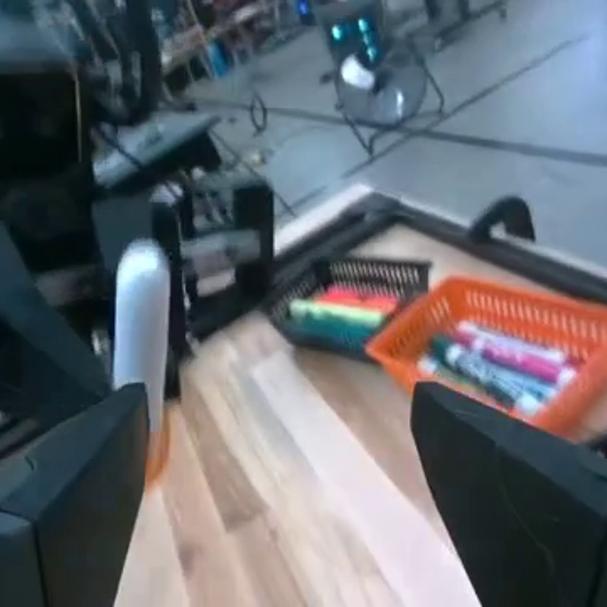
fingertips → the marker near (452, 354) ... 36.8cm
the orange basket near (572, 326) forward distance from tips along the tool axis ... 27.4cm
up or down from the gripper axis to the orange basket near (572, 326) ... down
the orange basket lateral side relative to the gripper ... right
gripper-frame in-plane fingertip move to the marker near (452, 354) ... right 16.8cm, down 13.4cm
